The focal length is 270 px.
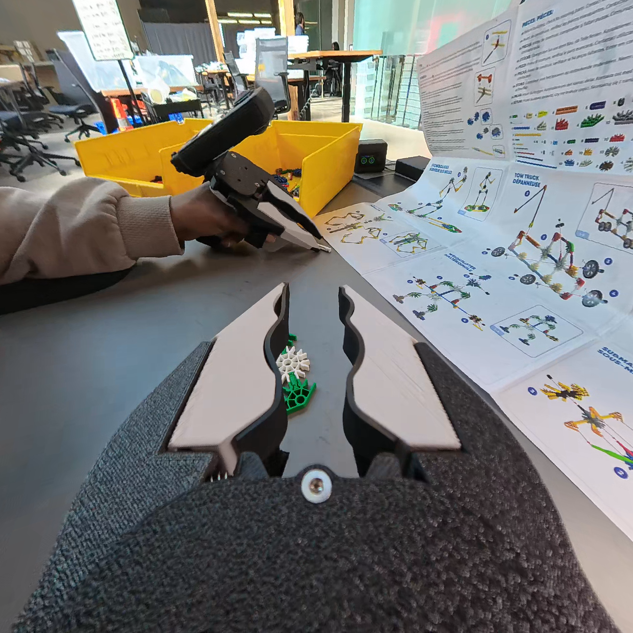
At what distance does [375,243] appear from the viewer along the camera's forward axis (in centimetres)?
38.7

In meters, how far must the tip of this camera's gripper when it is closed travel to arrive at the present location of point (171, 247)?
0.269

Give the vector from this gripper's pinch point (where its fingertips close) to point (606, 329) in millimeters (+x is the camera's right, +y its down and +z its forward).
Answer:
(275, 27, 99)

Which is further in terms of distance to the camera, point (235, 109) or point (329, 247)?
point (329, 247)

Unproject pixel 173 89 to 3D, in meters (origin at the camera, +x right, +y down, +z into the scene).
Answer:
(-1.129, -1.786, 2.092)

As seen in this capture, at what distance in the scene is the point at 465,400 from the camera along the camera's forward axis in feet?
0.243

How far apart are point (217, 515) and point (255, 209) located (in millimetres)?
310

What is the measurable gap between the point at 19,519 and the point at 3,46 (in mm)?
7701

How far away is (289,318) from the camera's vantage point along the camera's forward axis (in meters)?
0.282

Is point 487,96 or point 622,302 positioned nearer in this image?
point 622,302

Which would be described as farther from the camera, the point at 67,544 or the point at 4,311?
the point at 4,311

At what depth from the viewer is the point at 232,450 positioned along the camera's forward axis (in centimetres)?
6.3

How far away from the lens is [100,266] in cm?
32.1

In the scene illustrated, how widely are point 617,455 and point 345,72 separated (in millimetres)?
3613

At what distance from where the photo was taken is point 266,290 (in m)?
0.317

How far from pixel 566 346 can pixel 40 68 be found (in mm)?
7483

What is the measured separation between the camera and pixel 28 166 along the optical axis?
3.127m

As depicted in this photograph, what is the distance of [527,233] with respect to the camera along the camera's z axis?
1.074ft

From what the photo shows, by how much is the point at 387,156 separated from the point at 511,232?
3601 millimetres

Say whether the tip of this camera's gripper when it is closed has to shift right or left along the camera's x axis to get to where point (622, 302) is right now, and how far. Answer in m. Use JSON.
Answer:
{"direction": "right", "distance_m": 0.285}

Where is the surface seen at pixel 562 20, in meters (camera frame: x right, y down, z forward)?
(0.214, -0.257, 0.231)

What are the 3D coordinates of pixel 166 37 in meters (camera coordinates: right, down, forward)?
(-2.794, -5.197, 4.951)

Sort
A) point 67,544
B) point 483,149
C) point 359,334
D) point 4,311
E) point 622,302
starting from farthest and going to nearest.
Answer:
point 483,149, point 4,311, point 622,302, point 359,334, point 67,544

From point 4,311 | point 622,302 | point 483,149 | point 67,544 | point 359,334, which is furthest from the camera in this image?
point 483,149

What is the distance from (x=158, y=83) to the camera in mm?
1969

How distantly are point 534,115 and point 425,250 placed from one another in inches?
6.63

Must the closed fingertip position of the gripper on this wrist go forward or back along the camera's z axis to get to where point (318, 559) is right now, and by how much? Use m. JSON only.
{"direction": "back", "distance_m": 0.110}
